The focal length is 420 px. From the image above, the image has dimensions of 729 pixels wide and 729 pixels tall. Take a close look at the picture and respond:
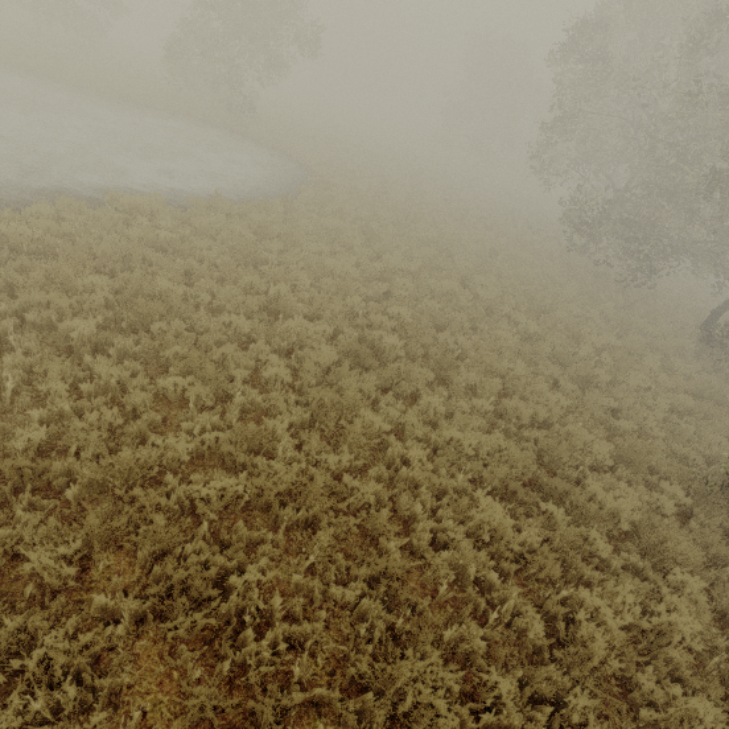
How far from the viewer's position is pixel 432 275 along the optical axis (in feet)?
47.3

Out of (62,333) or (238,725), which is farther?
(62,333)

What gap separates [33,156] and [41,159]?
25cm

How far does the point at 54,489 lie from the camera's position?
4915mm

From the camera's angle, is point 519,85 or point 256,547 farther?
point 519,85

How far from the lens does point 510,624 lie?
538cm

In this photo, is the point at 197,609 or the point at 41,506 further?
the point at 41,506

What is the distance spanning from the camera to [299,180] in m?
21.0

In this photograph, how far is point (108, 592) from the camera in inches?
168

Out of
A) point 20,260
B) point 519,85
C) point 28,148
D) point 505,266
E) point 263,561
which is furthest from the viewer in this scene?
point 519,85

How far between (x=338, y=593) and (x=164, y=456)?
9.27 feet

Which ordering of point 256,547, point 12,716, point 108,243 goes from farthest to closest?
point 108,243 → point 256,547 → point 12,716

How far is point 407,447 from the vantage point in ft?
23.3

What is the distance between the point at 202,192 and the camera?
49.7 ft

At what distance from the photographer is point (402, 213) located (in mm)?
20538

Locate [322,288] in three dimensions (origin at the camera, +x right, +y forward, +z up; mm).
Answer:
(-1086, 10990, 1978)

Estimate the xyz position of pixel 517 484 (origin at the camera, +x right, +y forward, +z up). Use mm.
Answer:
(2436, 6788, -1909)

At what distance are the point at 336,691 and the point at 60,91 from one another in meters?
27.4

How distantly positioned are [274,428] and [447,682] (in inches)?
154

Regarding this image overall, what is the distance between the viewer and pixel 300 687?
4141 millimetres

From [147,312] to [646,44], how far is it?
28146mm
